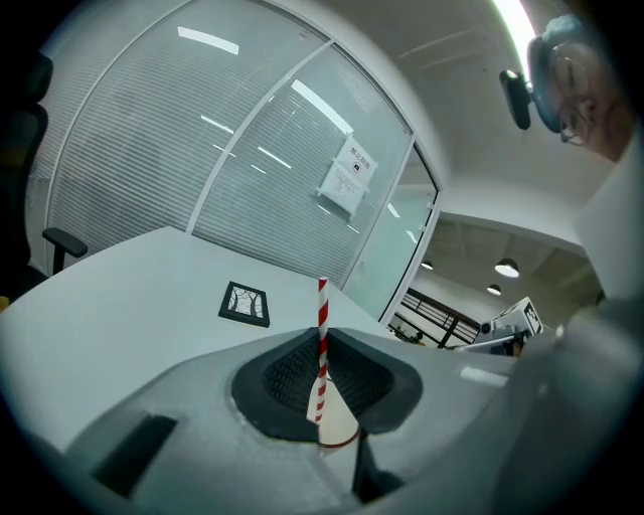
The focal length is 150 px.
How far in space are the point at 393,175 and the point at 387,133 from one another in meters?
0.369

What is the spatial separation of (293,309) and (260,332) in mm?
178

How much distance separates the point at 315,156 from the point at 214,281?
0.843m

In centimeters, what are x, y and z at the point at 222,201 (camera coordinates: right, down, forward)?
(-49.8, -27.1, 65.7)

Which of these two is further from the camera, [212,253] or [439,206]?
[439,206]

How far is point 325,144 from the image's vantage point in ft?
2.682

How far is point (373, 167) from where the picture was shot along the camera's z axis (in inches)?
40.25

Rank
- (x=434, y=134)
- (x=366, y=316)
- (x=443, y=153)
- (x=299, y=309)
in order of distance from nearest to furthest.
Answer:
1. (x=299, y=309)
2. (x=366, y=316)
3. (x=434, y=134)
4. (x=443, y=153)

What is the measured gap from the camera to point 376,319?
1854 millimetres

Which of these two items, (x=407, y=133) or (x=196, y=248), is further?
(x=407, y=133)

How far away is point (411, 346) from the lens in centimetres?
6.7

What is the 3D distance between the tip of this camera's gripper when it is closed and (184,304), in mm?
315

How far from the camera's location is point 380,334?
57.9cm

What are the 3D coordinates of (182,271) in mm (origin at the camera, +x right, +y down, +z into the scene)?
(-379, 42, 324)

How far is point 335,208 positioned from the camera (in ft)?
3.257

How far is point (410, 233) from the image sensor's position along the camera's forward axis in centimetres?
170.5

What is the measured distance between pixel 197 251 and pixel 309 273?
2.296 ft

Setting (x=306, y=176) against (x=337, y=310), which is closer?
(x=337, y=310)

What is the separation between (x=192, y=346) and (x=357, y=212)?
1132mm

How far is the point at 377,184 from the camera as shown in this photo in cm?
110.9

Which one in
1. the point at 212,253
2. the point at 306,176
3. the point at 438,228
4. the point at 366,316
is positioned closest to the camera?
the point at 212,253

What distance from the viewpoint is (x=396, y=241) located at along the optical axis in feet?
5.313

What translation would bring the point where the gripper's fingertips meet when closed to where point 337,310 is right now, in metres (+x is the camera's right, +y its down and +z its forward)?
(0.058, 0.186, 0.530)

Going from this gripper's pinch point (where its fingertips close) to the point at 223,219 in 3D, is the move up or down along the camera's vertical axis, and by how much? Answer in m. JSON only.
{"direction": "up", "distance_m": 0.237}

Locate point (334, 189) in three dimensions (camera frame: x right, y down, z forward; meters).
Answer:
(0.077, -0.424, 0.924)

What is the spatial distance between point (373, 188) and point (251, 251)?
993mm

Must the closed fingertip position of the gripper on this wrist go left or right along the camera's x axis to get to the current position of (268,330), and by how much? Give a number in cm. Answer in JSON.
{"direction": "left", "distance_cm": 12.9}
